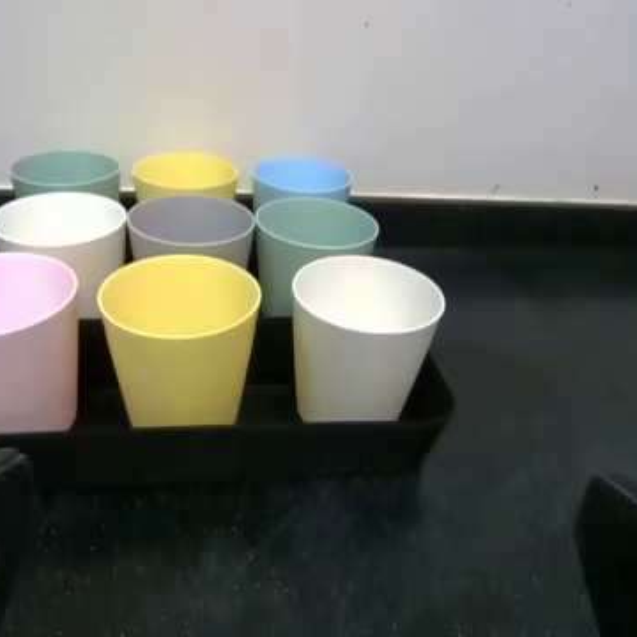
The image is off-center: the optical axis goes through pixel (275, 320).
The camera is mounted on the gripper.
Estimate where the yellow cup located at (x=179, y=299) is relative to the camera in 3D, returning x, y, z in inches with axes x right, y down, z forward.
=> (-2.0, -0.4, 11.7)
